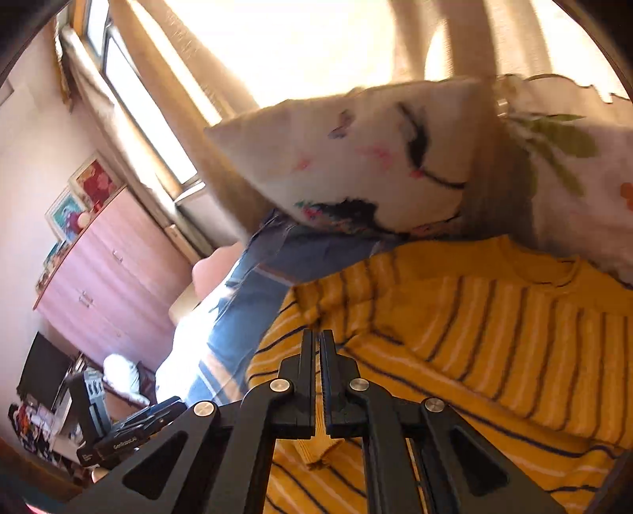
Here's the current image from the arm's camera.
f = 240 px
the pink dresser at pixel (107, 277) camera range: 121.0 cm
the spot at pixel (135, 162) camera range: 100.4 cm
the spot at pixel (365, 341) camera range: 26.4 cm
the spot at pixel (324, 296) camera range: 32.8 cm
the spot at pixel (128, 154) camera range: 95.2 cm
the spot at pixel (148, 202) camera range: 120.2 cm
